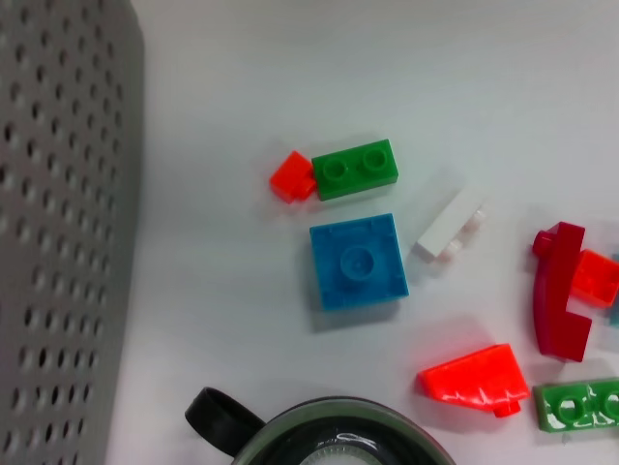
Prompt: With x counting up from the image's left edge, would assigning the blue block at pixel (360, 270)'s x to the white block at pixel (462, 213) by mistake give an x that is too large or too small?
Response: too small

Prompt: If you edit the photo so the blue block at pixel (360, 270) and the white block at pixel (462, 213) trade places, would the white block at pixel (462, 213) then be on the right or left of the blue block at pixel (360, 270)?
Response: left

